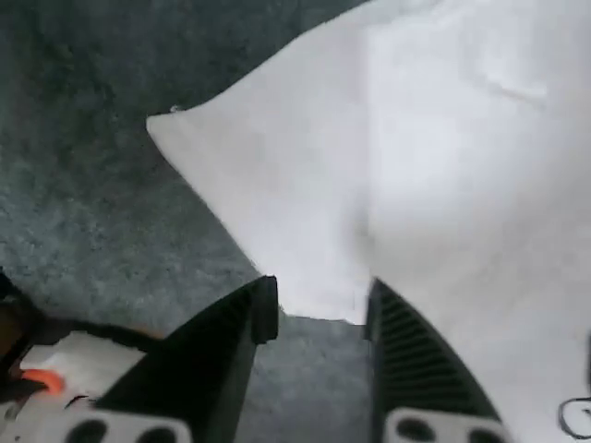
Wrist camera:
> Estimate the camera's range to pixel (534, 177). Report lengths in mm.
That's 142 millimeters.
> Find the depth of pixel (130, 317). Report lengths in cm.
20.9 centimeters from the camera.
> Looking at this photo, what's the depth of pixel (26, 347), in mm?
It's roughly 251 millimeters from the lens.
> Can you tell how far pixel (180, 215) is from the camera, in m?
Looks like 0.167 meters.
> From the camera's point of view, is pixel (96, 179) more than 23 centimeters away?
nope
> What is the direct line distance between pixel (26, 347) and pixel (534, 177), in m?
It comes to 0.284 meters.
